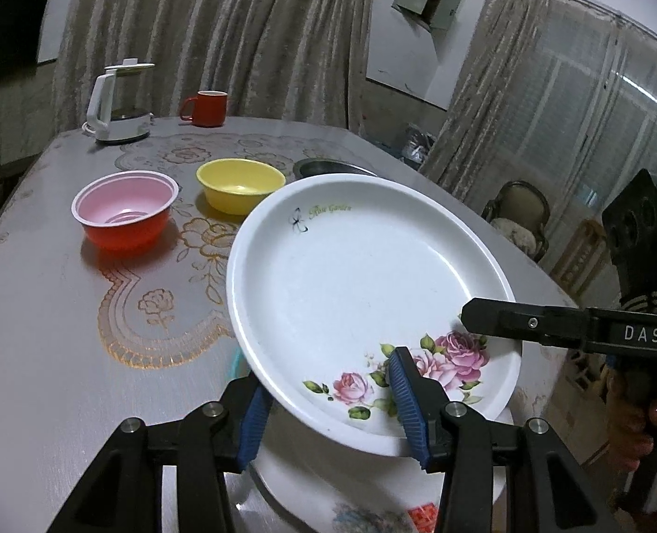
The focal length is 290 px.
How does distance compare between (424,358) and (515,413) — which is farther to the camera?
(515,413)

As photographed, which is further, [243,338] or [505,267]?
[505,267]

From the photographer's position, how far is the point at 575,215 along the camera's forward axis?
1.60 metres

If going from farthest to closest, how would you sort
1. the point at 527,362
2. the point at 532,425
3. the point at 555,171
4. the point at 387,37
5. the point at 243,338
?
the point at 387,37
the point at 555,171
the point at 527,362
the point at 243,338
the point at 532,425

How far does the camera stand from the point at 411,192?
0.17m

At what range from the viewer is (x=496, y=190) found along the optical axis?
214.3cm

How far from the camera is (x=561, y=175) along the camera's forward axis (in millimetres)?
1658

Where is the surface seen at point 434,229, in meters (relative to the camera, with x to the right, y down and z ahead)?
(0.067, -0.024, 0.173)

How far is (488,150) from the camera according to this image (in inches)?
83.02

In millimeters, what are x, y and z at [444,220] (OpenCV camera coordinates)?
(73, -29, 170)

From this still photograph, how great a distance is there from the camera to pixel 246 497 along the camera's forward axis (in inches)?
4.79

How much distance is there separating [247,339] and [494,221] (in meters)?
2.18

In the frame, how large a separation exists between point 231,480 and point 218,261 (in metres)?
0.20

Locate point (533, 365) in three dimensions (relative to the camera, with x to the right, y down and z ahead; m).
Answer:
(0.258, 0.123, 0.280)

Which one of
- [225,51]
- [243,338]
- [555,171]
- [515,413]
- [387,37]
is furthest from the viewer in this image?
[387,37]

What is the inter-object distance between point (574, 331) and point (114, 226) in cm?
30.7

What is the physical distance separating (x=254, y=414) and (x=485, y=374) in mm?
115

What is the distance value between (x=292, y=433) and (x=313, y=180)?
0.14m

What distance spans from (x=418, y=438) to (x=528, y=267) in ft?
2.03

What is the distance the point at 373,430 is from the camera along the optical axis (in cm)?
10.1

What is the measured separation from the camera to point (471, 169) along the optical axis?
2.23m

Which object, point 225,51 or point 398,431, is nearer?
point 398,431

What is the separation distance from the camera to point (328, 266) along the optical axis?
0.14 metres
